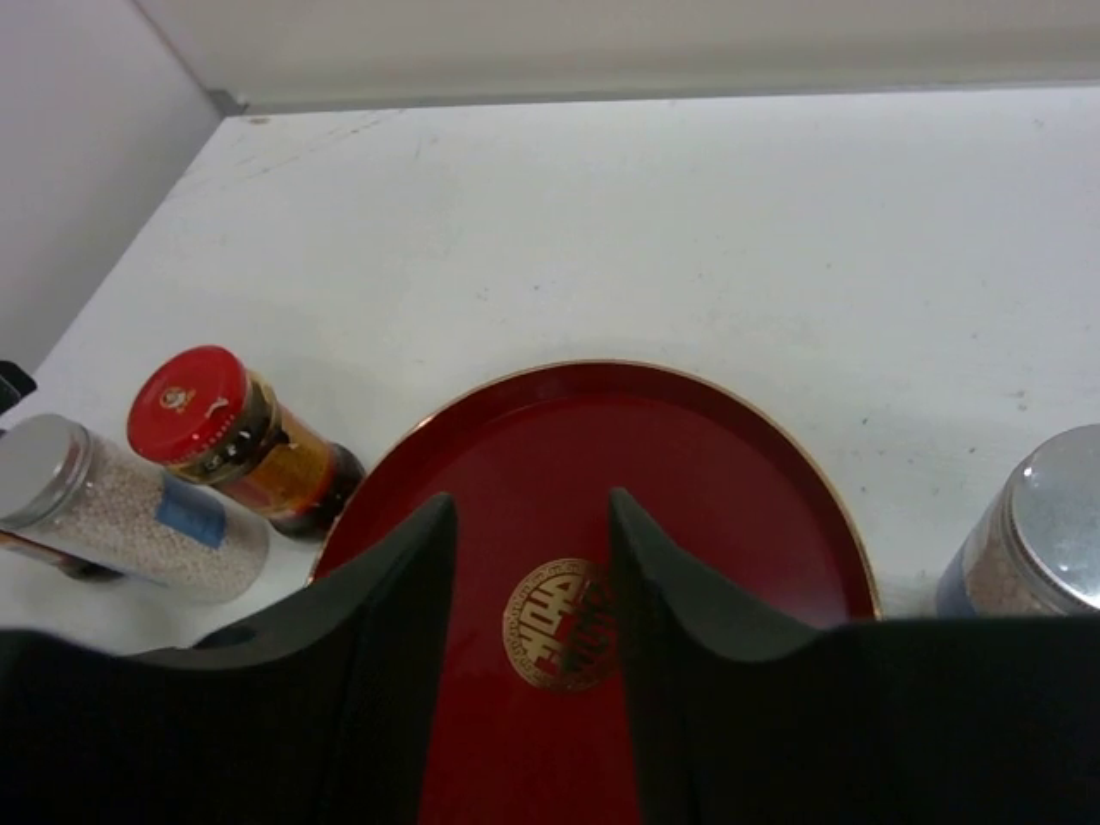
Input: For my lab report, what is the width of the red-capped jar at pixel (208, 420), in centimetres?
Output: 5.5 centimetres
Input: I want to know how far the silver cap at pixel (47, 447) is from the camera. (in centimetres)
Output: 32.4 centimetres
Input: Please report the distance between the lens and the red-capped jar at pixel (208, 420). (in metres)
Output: 0.322 metres
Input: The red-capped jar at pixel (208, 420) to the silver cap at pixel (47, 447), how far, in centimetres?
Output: 8.2 centimetres
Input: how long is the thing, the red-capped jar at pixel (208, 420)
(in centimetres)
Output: 12.7 centimetres
